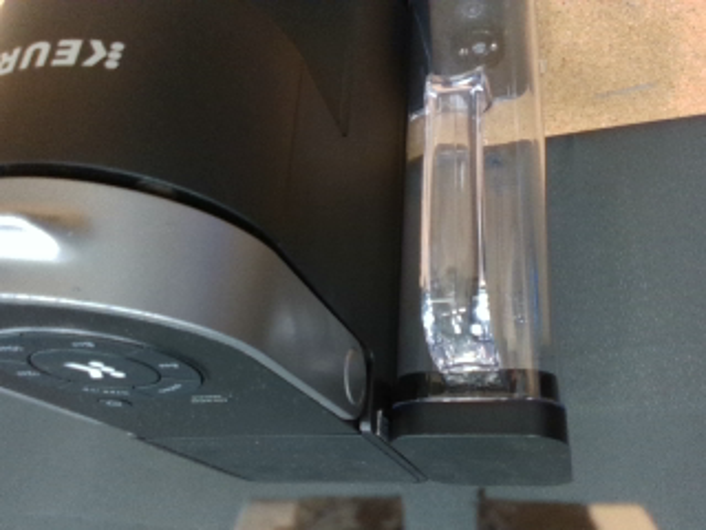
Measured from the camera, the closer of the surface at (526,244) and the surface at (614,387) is the surface at (526,244).
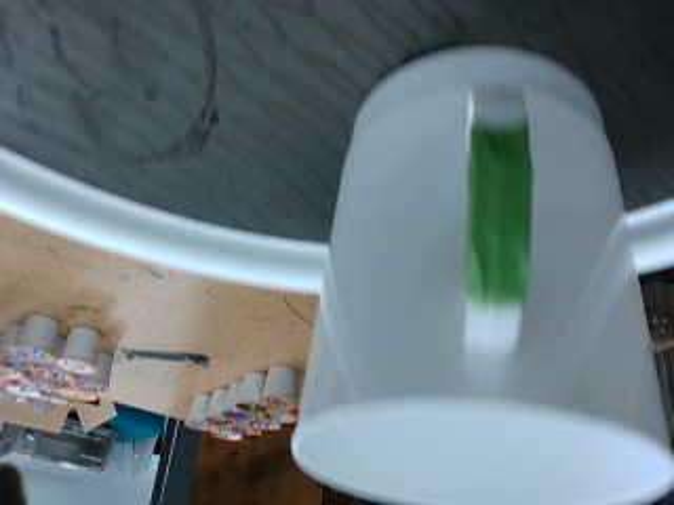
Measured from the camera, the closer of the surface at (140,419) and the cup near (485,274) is the cup near (485,274).
